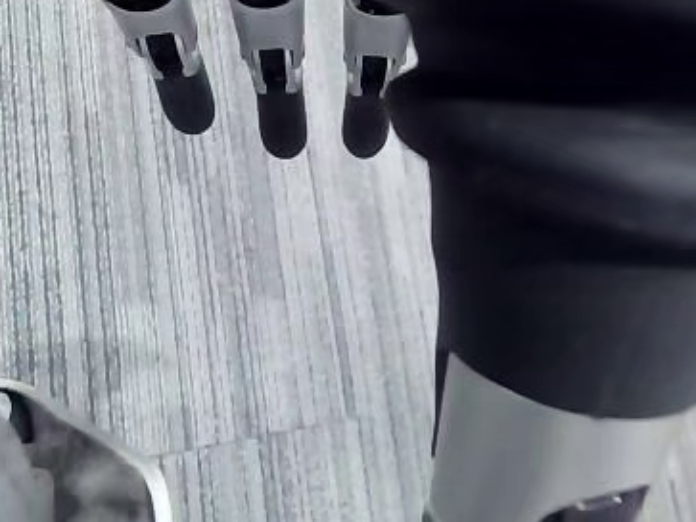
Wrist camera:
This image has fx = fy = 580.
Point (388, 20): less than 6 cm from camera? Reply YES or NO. NO
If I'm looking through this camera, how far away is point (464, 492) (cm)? 8.3 cm
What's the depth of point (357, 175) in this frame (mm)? 548 mm
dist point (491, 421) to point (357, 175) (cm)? 48.6 cm
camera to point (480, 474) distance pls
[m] 0.079 m
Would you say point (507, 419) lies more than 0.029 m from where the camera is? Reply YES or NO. YES
